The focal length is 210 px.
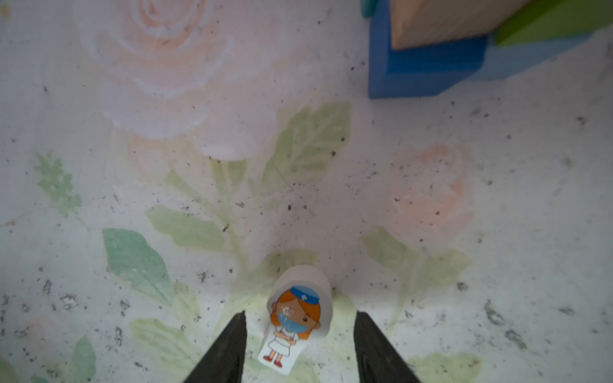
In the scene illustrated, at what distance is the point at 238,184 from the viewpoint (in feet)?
0.366

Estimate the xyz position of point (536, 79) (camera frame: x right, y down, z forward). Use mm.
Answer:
(101, -49, 92)

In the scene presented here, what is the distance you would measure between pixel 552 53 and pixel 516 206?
2.30 inches

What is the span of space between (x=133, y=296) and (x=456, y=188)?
0.186 m

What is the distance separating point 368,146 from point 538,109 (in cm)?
7.3

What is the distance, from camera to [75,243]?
12.6 cm

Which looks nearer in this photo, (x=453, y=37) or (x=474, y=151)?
(x=453, y=37)

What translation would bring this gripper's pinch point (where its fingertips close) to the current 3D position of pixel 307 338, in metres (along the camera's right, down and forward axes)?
(0.004, 0.011, 0.010)

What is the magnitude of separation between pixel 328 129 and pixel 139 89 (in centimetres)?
9.7

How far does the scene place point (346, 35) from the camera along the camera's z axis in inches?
3.78

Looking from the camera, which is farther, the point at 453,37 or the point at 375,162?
the point at 375,162

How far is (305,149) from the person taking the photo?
0.346ft

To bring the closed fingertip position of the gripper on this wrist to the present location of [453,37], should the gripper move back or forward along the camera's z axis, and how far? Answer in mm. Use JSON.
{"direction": "back", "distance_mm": 31}

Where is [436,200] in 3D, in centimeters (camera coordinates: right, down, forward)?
(6.6, -0.1, 10.4)

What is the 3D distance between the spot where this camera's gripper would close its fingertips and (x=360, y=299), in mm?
39

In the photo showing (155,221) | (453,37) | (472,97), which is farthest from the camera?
(155,221)

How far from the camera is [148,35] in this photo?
0.104 meters

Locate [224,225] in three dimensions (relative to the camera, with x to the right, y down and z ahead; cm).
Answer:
(-4.1, 1.2, 11.6)

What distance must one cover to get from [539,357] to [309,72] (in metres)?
0.179

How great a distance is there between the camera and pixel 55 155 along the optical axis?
11.9 centimetres

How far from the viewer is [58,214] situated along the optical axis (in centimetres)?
12.4

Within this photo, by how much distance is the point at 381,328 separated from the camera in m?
0.116

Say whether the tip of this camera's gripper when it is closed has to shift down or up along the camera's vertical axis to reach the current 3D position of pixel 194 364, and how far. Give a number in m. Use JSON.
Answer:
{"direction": "down", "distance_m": 0.043}

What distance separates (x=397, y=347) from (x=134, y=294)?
0.154 meters

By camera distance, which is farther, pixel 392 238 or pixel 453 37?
pixel 392 238

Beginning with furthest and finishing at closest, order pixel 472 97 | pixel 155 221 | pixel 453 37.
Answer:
pixel 155 221 → pixel 472 97 → pixel 453 37

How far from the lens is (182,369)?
0.133 metres
